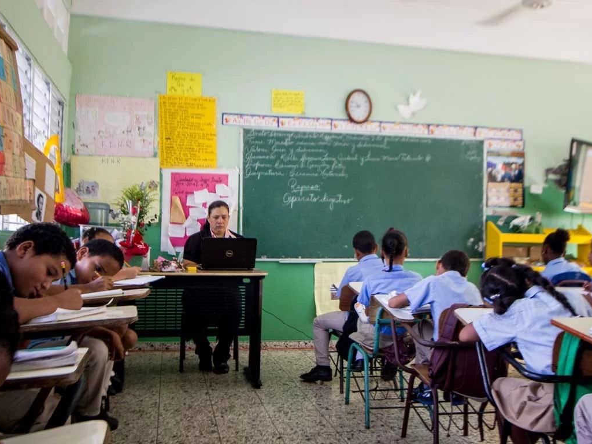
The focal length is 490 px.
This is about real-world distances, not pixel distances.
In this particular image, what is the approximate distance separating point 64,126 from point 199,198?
1272mm

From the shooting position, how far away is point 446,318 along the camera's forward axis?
7.07 feet

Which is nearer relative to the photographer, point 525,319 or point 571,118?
point 525,319

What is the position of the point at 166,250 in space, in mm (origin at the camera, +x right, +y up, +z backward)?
(-1161, -258, -4393)

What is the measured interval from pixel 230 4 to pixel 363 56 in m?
1.35

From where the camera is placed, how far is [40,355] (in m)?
1.09

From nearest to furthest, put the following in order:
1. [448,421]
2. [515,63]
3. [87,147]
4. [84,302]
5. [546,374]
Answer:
1. [546,374]
2. [84,302]
3. [448,421]
4. [87,147]
5. [515,63]

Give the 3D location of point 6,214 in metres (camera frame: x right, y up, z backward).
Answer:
(-1.30, 0.03, -2.21)

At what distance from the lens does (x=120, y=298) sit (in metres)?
2.04

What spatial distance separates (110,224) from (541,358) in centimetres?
362

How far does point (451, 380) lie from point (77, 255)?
1.94 meters

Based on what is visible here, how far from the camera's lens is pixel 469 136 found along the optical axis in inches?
194

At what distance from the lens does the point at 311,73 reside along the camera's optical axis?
4682mm

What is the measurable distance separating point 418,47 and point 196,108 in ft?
7.52

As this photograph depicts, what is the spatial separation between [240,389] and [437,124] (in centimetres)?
319

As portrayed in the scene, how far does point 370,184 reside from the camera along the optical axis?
4.74 m

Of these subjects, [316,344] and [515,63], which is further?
[515,63]

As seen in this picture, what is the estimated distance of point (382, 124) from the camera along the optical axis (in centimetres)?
477

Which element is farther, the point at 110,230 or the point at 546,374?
the point at 110,230

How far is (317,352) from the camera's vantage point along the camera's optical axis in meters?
3.44

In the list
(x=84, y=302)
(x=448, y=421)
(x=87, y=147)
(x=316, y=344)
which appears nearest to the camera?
(x=84, y=302)

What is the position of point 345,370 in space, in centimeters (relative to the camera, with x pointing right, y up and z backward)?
(38, -116, -379)

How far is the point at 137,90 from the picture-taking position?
4404mm
